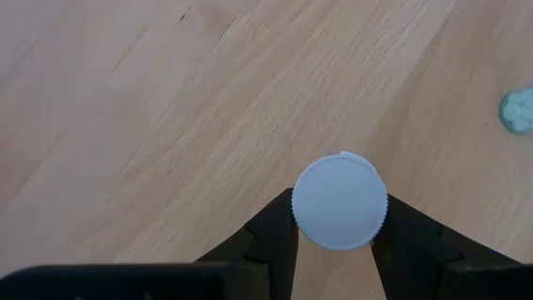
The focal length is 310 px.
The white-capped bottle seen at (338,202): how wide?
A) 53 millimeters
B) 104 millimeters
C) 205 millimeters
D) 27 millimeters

D

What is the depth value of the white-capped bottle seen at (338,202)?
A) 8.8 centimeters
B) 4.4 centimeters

A

